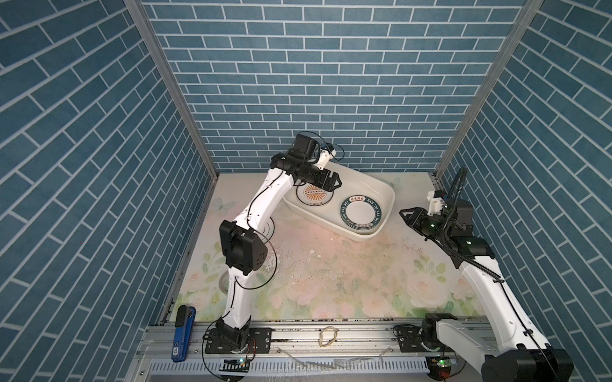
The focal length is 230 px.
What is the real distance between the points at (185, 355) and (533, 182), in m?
1.194
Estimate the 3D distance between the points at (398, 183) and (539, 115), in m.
0.590
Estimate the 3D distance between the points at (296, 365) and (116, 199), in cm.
71.5
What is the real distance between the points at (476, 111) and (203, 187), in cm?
129.0
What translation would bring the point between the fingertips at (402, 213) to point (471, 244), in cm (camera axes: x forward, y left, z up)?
-25.0, -7.0, -5.3
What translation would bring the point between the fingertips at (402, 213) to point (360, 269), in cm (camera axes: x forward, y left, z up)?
11.7, 12.2, -22.8
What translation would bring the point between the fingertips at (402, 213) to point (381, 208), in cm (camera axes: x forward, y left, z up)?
28.9, -0.6, 0.0
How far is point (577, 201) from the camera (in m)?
0.602
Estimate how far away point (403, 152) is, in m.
1.179
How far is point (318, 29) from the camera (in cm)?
76.7
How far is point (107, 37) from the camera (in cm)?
63.5
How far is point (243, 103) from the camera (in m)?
0.966
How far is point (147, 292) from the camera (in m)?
0.775
